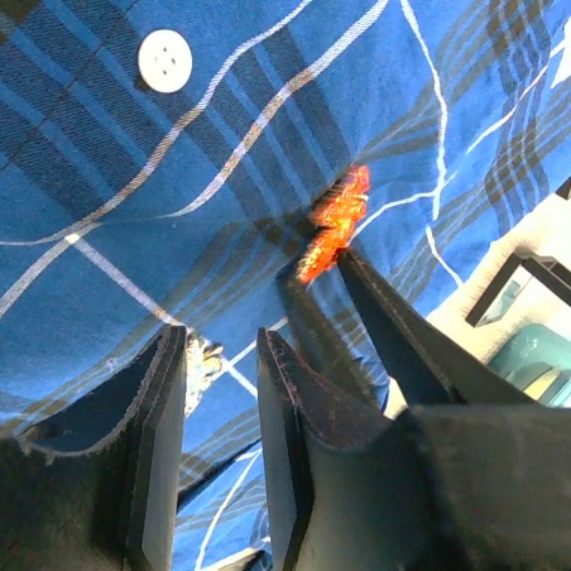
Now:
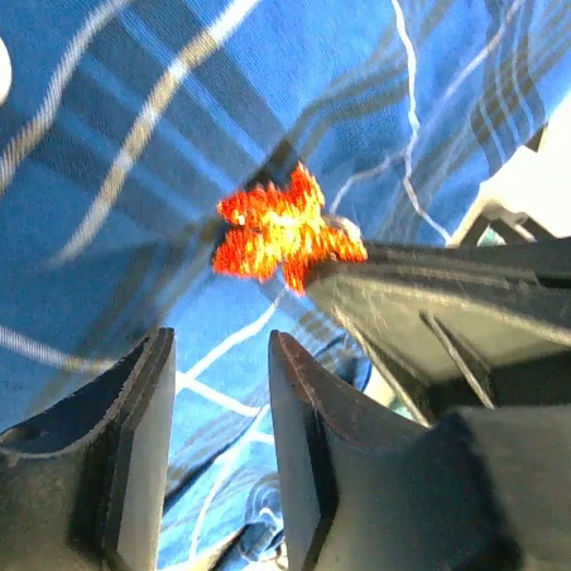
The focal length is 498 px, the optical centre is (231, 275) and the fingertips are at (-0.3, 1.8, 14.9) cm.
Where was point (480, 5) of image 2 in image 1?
[498, 85]
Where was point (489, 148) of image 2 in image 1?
[500, 209]
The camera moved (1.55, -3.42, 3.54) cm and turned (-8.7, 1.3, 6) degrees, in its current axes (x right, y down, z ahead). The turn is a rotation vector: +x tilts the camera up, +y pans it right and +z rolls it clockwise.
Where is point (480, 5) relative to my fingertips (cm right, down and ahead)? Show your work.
In image 1: (498, 85)
Lens distortion: small
With the camera's turn undone = (498, 85) rotated by (8.7, -1.3, -6) degrees = (477, -34)
Disparity in y = -34 - 5 = -39 px
Pixels from centre = -34 - 275 = -309 px
Depth = (focal length * move down - pixels from centre * move ahead) / disparity = (498 * (-3.42) - (-309) * 3.54) / (-39) = (-1703.16 - (-1093.86)) / (-39) = -609.3 / (-39) = 15.6 cm
Right of the camera ≈ 7.9 cm
Down from the camera ≈ -8.6 cm
From the fingertips = (right, down, depth) - fingertips = (7.9, -8.6, 15.6) - (-0.3, 1.8, 14.9) = (8.2, -10.4, 0.7) cm
Is that point where the fingertips would close? no
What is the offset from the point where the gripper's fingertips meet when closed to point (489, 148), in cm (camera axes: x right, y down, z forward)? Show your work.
In image 1: (500, 209)
Lens distortion: small
With the camera's turn undone = (500, 209) rotated by (8.7, -1.3, -6) degrees = (483, 103)
Disparity in y = 103 - 148 = -45 px
Pixels from centre = 103 - 275 = -172 px
Depth = (focal length * move down - pixels from centre * move ahead) / disparity = (498 * (-3.42) - (-172) * 3.54) / (-45) = (-1703.16 - (-608.88)) / (-45) = -1094.28 / (-45) = 24.3 cm
Right of the camera ≈ 12.8 cm
Down from the camera ≈ -6.3 cm
From the fingertips = (right, down, depth) - fingertips = (12.8, -6.3, 24.3) - (-0.3, 1.8, 14.9) = (13.1, -8.1, 9.4) cm
Is that point where the fingertips would close? no
